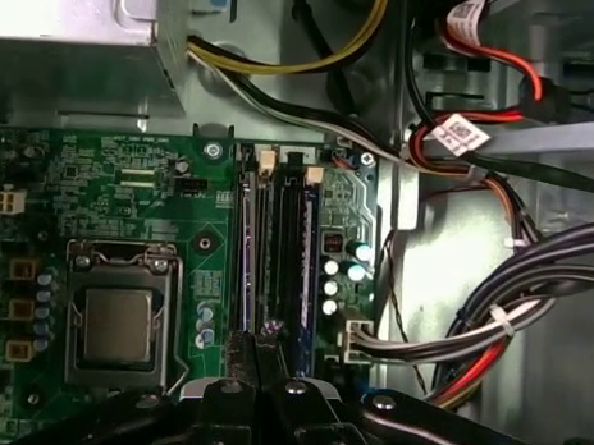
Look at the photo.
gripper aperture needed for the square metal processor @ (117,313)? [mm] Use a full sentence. Measured across, the square metal processor @ (117,313) comes to 29 mm.
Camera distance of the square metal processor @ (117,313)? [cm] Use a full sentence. The camera sees the square metal processor @ (117,313) at a depth of 22.8 cm.
